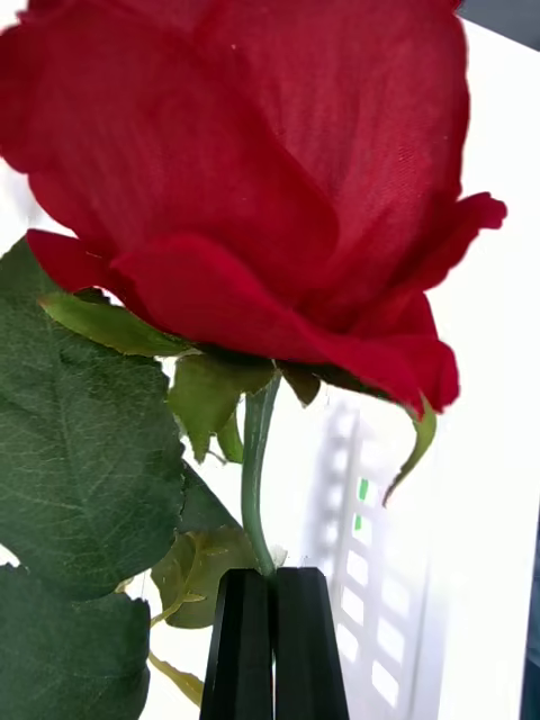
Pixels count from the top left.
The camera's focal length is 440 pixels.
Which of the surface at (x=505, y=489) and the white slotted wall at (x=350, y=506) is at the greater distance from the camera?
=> The surface at (x=505, y=489).
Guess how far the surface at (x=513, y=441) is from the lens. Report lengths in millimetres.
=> The camera is 367 millimetres from the surface at (x=513, y=441).
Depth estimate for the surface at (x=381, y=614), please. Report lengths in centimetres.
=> Approximately 26.9 centimetres.
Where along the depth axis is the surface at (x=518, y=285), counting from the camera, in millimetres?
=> 372 millimetres, roughly.
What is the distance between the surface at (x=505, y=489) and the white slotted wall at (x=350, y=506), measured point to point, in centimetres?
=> I get 15.2 centimetres.
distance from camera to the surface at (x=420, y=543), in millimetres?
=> Depth: 249 millimetres.
